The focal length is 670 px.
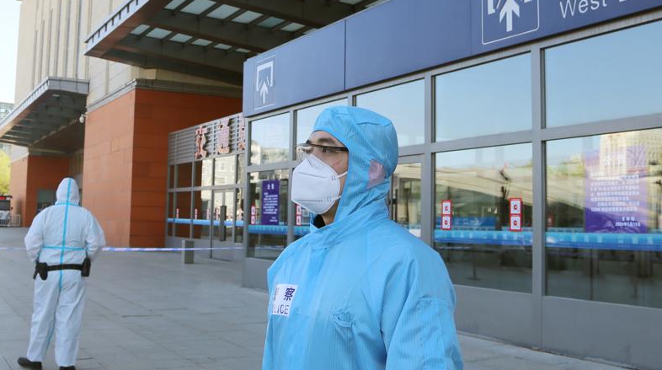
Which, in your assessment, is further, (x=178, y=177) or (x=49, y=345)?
(x=178, y=177)

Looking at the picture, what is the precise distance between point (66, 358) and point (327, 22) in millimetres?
13451

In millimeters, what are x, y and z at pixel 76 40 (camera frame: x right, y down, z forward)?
(-12721, -7230, 33435)

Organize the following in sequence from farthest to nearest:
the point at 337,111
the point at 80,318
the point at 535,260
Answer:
the point at 535,260
the point at 80,318
the point at 337,111

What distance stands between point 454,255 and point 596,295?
2.15m

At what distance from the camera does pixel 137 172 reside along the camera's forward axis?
2454cm

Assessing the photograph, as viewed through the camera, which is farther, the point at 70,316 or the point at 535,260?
the point at 535,260

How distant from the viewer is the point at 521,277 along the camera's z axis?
7821mm

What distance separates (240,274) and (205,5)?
7442 millimetres

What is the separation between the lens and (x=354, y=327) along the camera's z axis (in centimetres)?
164

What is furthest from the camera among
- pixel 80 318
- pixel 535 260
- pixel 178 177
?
pixel 178 177

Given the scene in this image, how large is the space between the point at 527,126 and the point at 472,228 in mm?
1494

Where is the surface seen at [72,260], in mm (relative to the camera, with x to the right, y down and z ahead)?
(-2480, 728, 6416)

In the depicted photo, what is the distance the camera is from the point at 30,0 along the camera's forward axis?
48410 mm

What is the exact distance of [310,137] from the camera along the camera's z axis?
1994 millimetres

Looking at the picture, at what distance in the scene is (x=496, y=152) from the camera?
830 centimetres

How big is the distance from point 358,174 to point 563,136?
6114 millimetres

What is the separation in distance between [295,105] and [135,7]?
8.48 meters

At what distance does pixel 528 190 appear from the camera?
785 cm

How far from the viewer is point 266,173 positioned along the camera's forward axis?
13180 millimetres

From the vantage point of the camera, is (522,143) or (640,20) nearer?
(640,20)

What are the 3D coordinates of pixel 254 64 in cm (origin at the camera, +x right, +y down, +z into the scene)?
(-154, -242, 1355)

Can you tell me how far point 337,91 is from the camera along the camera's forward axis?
10.9 m
